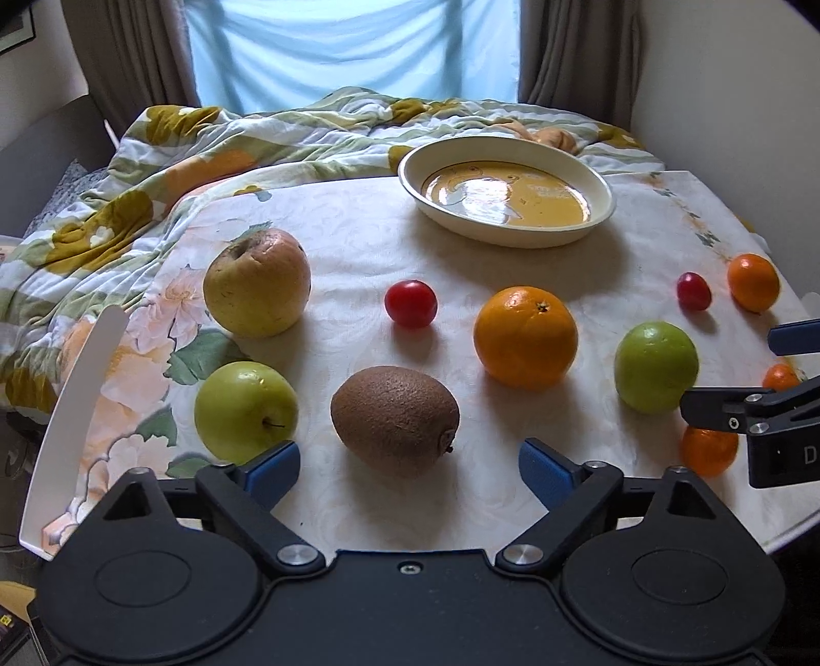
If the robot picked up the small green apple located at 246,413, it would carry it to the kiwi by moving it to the right in the frame.
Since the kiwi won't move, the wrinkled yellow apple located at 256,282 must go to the right in the image to meet it.
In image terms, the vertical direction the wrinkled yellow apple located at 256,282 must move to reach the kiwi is down.
